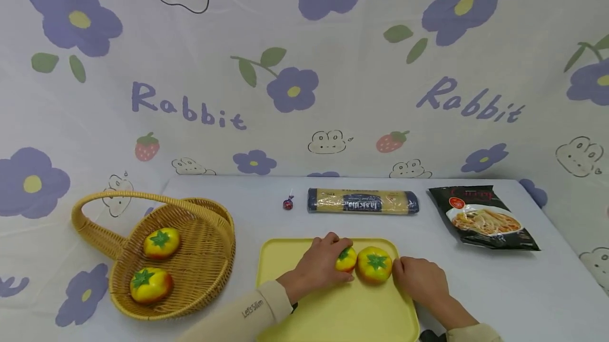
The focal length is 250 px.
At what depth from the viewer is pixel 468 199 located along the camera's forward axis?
607mm

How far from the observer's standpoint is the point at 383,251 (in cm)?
50.4

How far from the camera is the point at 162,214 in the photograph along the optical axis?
0.593 m

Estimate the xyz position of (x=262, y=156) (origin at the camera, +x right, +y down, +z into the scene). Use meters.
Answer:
(-0.102, -0.041, 0.675)

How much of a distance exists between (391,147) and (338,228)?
265mm

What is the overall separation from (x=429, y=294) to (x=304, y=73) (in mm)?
504

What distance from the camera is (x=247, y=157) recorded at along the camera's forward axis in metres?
0.685

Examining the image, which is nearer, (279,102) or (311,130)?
(279,102)

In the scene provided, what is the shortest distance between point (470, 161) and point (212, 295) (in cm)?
72.9

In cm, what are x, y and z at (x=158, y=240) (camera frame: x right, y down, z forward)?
(-30.1, 16.7, 53.1)

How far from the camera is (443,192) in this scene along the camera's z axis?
0.642 metres

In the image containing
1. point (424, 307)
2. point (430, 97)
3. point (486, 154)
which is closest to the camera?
point (424, 307)

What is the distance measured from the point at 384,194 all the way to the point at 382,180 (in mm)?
86

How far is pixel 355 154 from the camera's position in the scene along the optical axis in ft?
2.134

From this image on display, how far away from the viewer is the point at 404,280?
475 millimetres

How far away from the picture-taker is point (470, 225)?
1.832ft

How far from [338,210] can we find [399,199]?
0.156 metres

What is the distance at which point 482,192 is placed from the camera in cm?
63.1

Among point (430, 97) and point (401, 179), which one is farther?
point (401, 179)

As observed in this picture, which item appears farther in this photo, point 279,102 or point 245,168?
point 245,168

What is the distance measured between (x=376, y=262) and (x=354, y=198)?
7.66 inches

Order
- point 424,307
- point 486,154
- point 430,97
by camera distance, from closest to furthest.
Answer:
point 424,307, point 430,97, point 486,154

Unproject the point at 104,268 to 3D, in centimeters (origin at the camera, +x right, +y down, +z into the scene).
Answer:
(-40.5, 22.6, 51.4)
